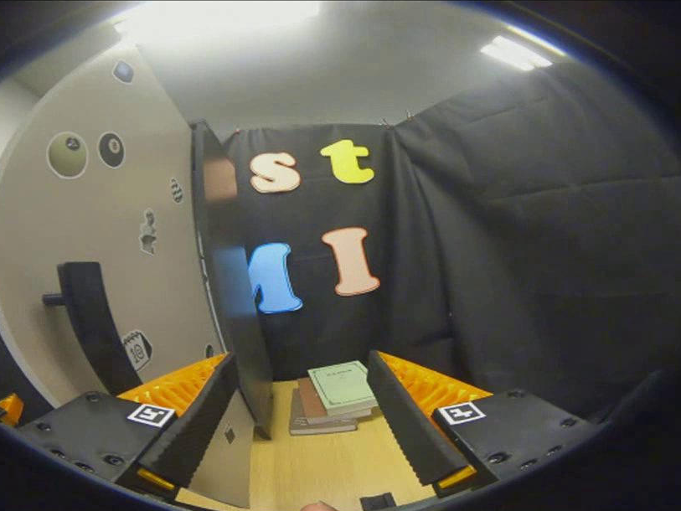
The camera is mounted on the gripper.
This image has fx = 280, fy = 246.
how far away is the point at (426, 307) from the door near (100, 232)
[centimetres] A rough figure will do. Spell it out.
one hundred six centimetres
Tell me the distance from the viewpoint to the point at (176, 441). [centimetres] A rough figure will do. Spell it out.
six centimetres
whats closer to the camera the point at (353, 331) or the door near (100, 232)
the door near (100, 232)
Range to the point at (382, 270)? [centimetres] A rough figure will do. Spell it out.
one hundred seven centimetres
